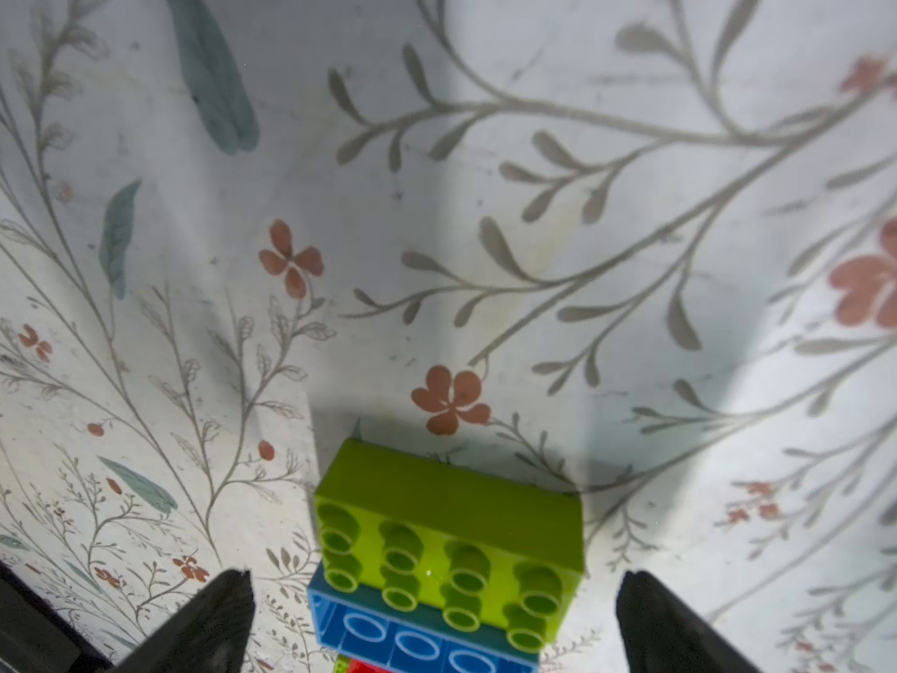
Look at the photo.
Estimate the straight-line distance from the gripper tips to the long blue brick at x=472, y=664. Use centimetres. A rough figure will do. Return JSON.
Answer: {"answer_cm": 4}
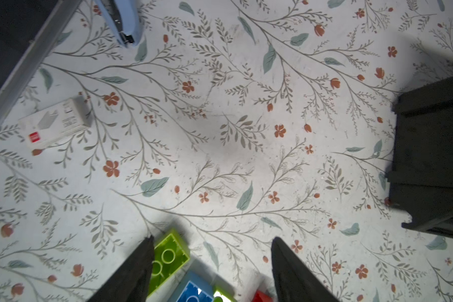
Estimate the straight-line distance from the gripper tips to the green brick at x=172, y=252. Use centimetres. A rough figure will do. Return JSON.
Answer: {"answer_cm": 10}
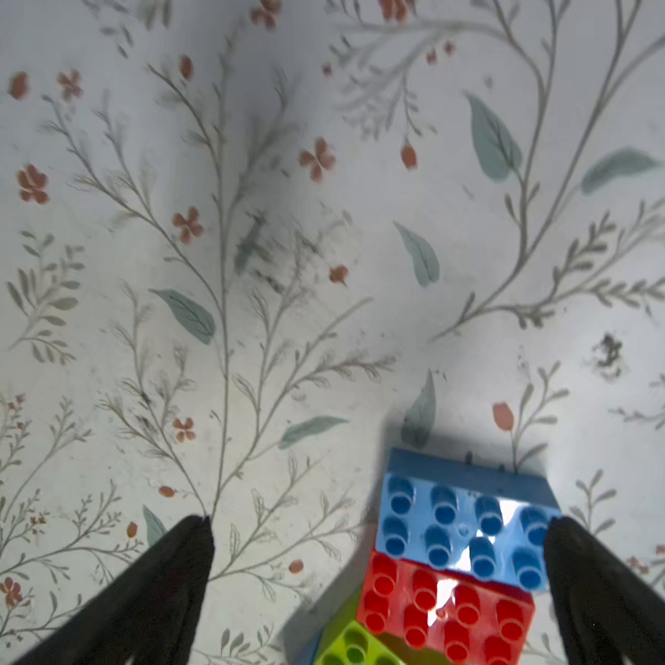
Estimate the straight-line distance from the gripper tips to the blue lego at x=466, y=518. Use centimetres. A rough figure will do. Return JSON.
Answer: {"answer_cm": 6}
